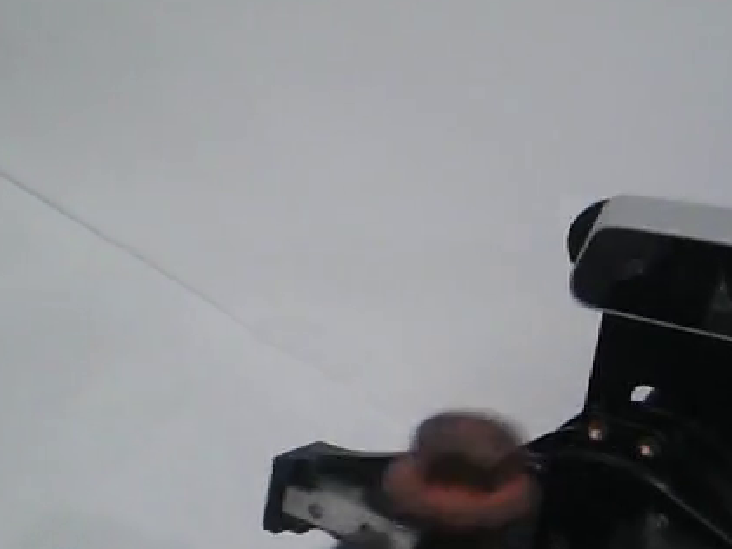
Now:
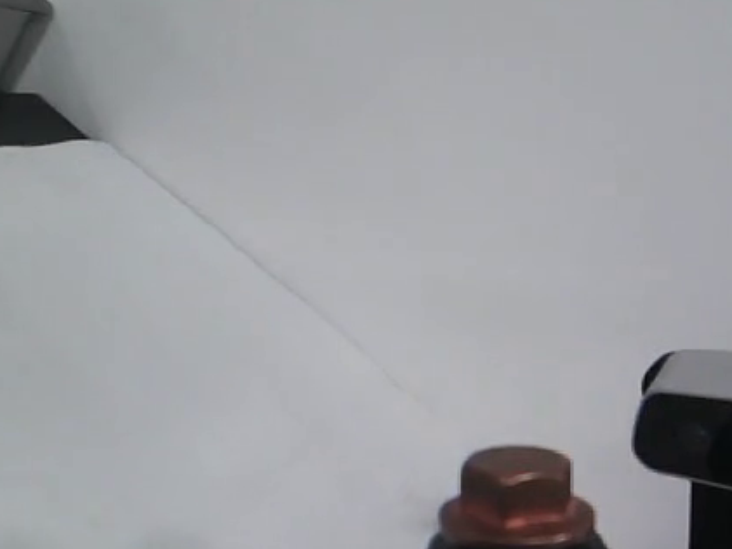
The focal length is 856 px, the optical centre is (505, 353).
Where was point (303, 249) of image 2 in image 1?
[141, 212]
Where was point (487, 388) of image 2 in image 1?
[349, 328]
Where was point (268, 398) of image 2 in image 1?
[120, 367]
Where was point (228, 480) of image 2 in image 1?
[83, 452]
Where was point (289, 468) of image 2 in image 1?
[148, 432]
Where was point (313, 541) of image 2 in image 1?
[180, 498]
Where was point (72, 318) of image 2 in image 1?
out of view
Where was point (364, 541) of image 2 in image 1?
[234, 491]
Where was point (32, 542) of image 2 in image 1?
out of view
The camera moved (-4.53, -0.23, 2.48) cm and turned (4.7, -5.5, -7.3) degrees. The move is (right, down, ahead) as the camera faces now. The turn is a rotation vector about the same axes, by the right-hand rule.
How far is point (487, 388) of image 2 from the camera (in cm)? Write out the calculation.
Same point in image 1: (349, 328)
Lens distortion: small
With the camera's turn undone = (349, 328) rotated by (-4.7, 5.5, 7.3) degrees = (432, 384)
Disparity in x = 432 - 487 = -55 px
Pixels from centre = 432 - 505 = -73 px
Depth = (focal length * move right - pixels from centre * move ahead) / disparity = (856 * (-4.53) - (-73) * 2.48) / (-55) = (-3877.68 - (-181.04)) / (-55) = -3696.64 / (-55) = 67.2 cm
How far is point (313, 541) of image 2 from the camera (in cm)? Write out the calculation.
Same point in image 1: (180, 498)
Lens distortion: small
With the camera's turn undone = (180, 498) rotated by (-4.7, 5.5, 7.3) degrees = (247, 528)
Disparity in x = 247 - 313 = -66 px
Pixels from centre = 247 - 505 = -258 px
Depth = (focal length * move right - pixels from centre * move ahead) / disparity = (856 * (-4.53) - (-258) * 2.48) / (-66) = (-3877.68 - (-639.84)) / (-66) = -3237.84 / (-66) = 49.1 cm
